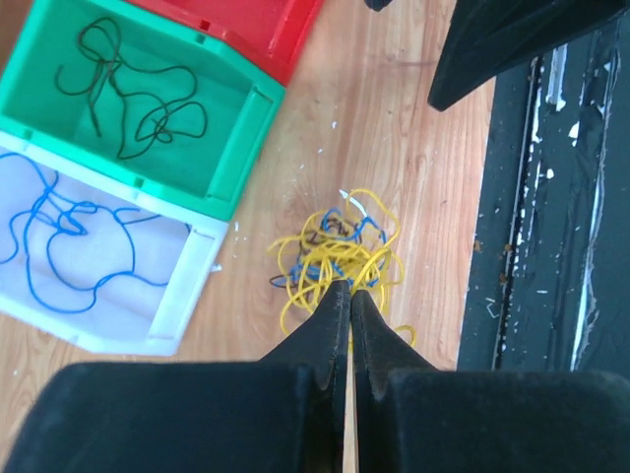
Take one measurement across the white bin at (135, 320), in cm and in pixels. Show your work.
Actual size ≈ 11.9 cm
Edge pixels: (41, 328), (104, 176)
Apparent size = √((104 − 41)² + (328 − 176)²) = 165 px
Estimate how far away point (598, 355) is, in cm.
37.1
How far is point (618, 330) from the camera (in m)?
0.371
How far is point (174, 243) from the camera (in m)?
0.379
